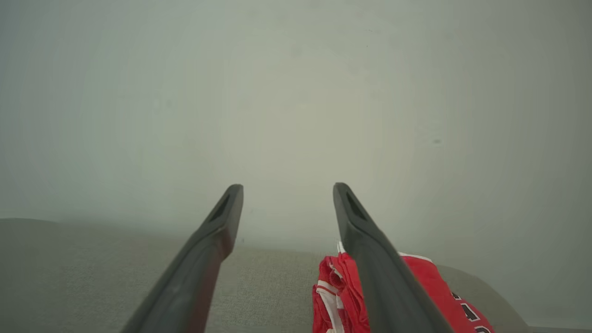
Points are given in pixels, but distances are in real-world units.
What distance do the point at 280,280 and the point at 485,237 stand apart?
448mm

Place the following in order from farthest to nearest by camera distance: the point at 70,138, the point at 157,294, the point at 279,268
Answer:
the point at 70,138 → the point at 279,268 → the point at 157,294

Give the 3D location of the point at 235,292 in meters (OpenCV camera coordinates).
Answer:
(-0.074, 0.156, 0.273)

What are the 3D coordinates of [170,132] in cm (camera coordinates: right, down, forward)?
(-24.6, -6.3, 44.5)

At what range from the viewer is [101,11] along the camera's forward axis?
1.268 feet

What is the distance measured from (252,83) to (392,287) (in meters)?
0.401

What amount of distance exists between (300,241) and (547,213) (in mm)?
505

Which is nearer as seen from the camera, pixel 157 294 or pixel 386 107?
pixel 157 294

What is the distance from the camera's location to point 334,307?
0.789 feet

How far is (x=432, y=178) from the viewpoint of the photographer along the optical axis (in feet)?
1.419

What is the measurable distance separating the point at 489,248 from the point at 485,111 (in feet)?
0.976

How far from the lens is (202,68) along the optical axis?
0.403m

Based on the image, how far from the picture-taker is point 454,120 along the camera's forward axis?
0.396m

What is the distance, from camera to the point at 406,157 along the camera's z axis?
1.392 feet

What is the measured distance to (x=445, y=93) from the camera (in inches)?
15.12

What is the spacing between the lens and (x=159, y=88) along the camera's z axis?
0.420m

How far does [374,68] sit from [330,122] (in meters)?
0.114

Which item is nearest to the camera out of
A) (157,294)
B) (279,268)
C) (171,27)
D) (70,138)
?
(157,294)

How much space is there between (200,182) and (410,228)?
0.450m

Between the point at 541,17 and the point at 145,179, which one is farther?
the point at 145,179

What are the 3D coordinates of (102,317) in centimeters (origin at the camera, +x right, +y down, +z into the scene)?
(-20.0, 15.9, 22.3)

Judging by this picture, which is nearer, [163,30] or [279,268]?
[279,268]

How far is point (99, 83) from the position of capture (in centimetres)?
42.7
